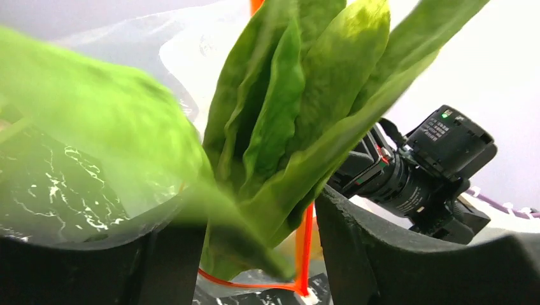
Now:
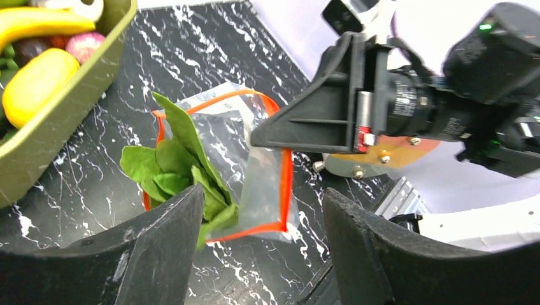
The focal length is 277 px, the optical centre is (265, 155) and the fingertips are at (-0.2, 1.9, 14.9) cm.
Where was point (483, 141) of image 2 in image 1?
[434, 214]
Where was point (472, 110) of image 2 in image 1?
[428, 181]
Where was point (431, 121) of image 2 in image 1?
[401, 187]
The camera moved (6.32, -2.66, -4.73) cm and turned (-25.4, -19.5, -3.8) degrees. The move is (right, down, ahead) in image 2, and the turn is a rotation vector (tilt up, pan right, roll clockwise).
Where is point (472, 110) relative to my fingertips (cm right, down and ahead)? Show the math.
Match in image 1: (428, 181)
Lens distortion: small
Corrected for the turn = (428, 181) rotated by (25.4, 19.5, 3.8) degrees = (614, 59)
Parallax in x = 614 - 472 = 142 px
Pixels from centre = 614 - 265 = 349 px
Depth = (focal length * move right - pixels from centre * move ahead) / parallax = (277 * 6.32 - 349 * (-4.73)) / 142 = (1750.64 - (-1650.77)) / 142 = 3401.41 / 142 = 24.0 cm
Right of the camera ~ 18.3 cm
Down from the camera ~ -3.9 cm
From the fingertips = (right, down, depth) - fingertips = (18.3, -3.9, 24.0) - (-0.2, 1.9, 14.9) = (18.5, -5.8, 9.1) cm
If I closed now, would that point be between the fingertips? no
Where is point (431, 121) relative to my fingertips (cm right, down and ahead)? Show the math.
Match in image 1: (401, 187)
Lens distortion: small
Corrected for the turn = (401, 187) rotated by (25.4, 19.5, 3.8) degrees = (562, 67)
Parallax in x = 562 - 431 = 131 px
Pixels from centre = 562 - 265 = 297 px
Depth = (focal length * move right - pixels from centre * move ahead) / parallax = (277 * 6.32 - 297 * (-4.73)) / 131 = (1750.64 - (-1404.81)) / 131 = 3155.45 / 131 = 24.1 cm
Right of the camera ~ 14.7 cm
Down from the camera ~ -3.0 cm
From the fingertips = (right, down, depth) - fingertips = (14.7, -3.0, 24.1) - (-0.2, 1.9, 14.9) = (14.9, -4.9, 9.2) cm
If I closed now, would that point be between the fingertips? no
